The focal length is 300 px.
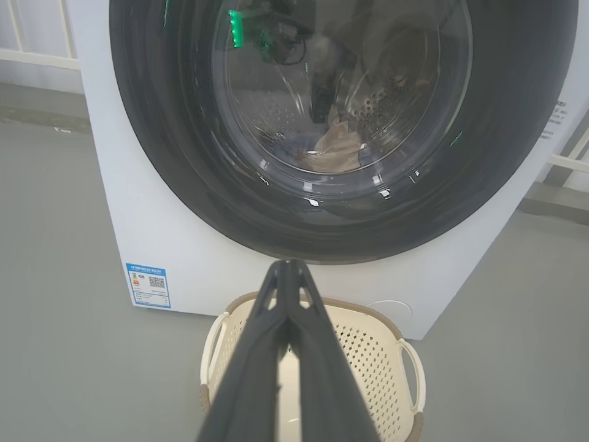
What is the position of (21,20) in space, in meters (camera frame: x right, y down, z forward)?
(-0.999, -0.736, 1.069)

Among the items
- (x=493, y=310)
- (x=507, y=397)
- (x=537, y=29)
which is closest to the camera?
(x=537, y=29)

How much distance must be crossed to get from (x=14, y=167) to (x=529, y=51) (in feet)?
4.28

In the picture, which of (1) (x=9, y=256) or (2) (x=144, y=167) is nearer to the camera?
(2) (x=144, y=167)

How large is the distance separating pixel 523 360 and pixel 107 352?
872mm

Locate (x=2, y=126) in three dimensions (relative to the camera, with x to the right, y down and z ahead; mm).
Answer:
(-1156, -378, 1162)

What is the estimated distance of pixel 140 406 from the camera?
449 mm

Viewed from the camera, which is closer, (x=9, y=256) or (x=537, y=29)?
(x=537, y=29)

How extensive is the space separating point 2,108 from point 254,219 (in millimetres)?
1362

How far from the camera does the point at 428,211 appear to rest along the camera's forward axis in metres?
0.41

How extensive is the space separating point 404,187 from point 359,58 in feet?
0.58

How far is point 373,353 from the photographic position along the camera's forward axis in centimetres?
51.6

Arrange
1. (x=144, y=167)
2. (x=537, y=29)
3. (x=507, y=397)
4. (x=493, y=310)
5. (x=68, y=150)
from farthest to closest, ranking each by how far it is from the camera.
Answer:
1. (x=68, y=150)
2. (x=493, y=310)
3. (x=507, y=397)
4. (x=144, y=167)
5. (x=537, y=29)

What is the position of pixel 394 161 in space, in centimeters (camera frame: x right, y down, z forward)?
(14.4, -8.5, 42.7)

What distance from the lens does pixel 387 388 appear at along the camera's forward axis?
45.8cm

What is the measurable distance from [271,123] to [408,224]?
0.775 feet

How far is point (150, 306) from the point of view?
0.58 meters

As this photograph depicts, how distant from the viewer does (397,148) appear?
42.1 centimetres

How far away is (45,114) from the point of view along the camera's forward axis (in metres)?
1.16

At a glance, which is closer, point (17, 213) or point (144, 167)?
point (144, 167)

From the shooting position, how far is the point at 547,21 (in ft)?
0.95

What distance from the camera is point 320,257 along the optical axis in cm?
45.4

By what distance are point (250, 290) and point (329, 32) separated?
40.9cm
